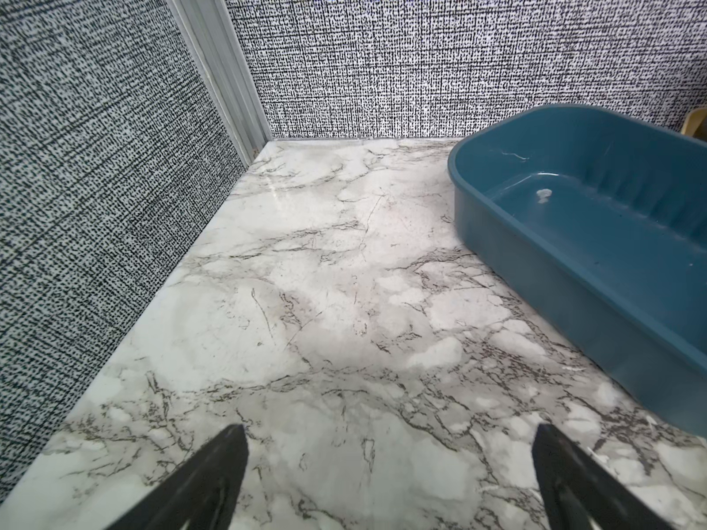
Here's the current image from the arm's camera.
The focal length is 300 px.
Measured sideways from the fingers, the position of the dark teal storage box located at [638, 229] is 22 centimeters to the right.
The approach depth from the fingertips to the dark teal storage box located at [638, 229] is about 18 centimeters.
